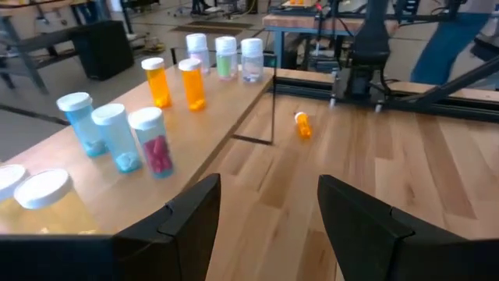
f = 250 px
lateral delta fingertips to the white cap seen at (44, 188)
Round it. The left-right offset of the white cap seen at (44, 188) with respect to the end effector is 13 centimetres to the left.
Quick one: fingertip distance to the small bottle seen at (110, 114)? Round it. Measured at the fingertips, my distance to the small bottle seen at (110, 114) is 17 centimetres.
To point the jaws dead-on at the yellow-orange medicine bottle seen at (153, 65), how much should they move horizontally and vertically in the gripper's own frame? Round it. The sideways and vertical offset from the gripper's axis to the yellow-orange medicine bottle seen at (153, 65) is 13 centimetres to the left and 4 centimetres up.
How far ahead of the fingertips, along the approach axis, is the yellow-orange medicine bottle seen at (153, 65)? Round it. Counting only the direction the gripper points, the yellow-orange medicine bottle seen at (153, 65) is ahead of the jaw tips by 23 centimetres.
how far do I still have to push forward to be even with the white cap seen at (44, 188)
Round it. Looking down the gripper's axis, the fingertips are behind the white cap seen at (44, 188) by 3 centimetres.
